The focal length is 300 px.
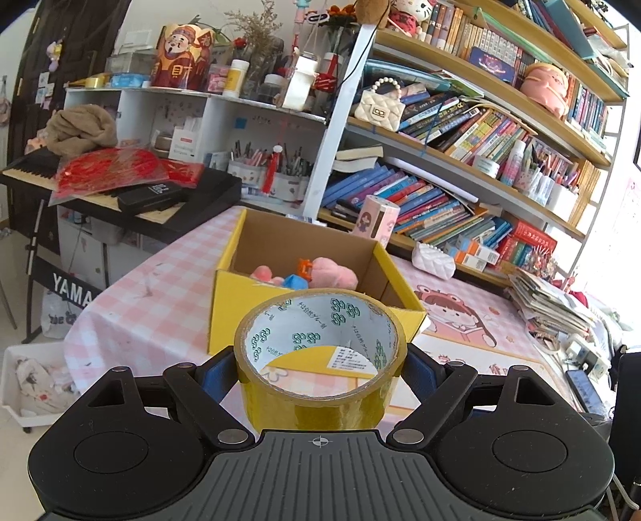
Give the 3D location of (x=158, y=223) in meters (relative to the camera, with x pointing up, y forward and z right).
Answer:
(0.111, 0.553, -0.341)

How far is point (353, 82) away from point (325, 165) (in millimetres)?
241

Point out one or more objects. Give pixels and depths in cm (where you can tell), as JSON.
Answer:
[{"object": "keyboard", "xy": [120, 192]}, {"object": "yellow cardboard box", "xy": [230, 307], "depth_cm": 29.0}]

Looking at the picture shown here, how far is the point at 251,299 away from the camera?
28.8 centimetres

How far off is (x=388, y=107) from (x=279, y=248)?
495 millimetres

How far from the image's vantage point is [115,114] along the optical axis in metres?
0.788

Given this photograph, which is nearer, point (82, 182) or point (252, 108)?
point (82, 182)

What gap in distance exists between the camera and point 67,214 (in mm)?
952

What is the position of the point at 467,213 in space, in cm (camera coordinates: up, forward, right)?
(20.0, 84.4, 45.6)

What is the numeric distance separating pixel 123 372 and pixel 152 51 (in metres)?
1.223

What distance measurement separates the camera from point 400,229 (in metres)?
0.889

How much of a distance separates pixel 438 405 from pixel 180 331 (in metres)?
0.340

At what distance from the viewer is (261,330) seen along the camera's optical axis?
14.4 cm

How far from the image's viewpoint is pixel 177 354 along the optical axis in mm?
307

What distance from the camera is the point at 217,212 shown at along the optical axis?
713 millimetres

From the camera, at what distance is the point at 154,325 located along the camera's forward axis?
1.076 ft

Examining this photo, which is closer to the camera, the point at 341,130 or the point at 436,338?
the point at 436,338

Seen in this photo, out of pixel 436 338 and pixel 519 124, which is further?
pixel 519 124
